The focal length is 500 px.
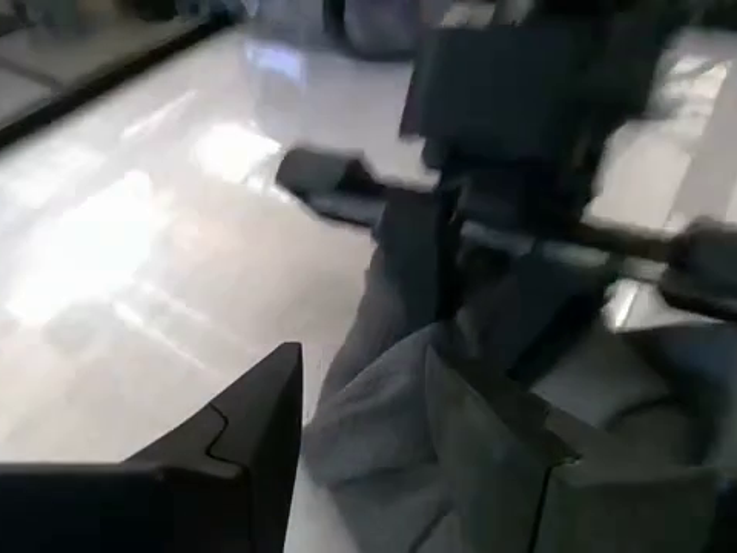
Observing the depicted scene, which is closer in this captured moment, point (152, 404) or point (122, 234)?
point (152, 404)

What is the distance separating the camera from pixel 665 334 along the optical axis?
18.3 centimetres

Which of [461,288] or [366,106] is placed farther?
[366,106]

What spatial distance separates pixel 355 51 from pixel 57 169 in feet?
0.927

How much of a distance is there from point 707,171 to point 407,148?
18.8 centimetres

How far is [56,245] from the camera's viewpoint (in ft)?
1.008

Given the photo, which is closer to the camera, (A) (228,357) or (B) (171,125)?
(A) (228,357)

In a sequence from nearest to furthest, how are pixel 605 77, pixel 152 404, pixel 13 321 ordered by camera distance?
1. pixel 605 77
2. pixel 152 404
3. pixel 13 321

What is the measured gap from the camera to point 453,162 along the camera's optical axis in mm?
163

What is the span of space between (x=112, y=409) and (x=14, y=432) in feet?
0.152

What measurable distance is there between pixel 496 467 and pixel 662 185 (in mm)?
305

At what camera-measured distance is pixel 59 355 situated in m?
0.246

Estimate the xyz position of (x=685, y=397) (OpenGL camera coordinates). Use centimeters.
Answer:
(10.7, -4.1, -17.8)

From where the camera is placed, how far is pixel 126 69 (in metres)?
0.476

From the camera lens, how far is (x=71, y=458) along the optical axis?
0.207 metres

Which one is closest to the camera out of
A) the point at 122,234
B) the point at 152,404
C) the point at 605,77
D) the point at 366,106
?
the point at 605,77

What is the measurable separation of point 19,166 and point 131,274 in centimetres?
19.0

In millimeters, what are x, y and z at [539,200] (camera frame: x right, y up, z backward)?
(52, 23, -156)

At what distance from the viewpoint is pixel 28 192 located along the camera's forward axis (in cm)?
35.0

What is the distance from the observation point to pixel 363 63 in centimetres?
46.3

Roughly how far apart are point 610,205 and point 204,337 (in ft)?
0.807

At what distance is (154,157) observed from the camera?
0.374 metres

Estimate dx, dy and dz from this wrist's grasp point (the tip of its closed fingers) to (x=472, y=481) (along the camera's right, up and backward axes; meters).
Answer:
(0.017, -0.014, 0.027)

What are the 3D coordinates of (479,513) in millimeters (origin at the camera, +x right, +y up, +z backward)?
(18, -38, -81)

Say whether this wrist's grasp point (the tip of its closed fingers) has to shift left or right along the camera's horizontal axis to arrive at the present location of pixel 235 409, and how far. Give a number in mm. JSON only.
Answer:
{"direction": "left", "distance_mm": 20}

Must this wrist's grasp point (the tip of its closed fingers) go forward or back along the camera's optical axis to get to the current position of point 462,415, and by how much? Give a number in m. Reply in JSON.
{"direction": "back", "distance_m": 0.023}

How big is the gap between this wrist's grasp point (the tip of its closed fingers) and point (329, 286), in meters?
0.165
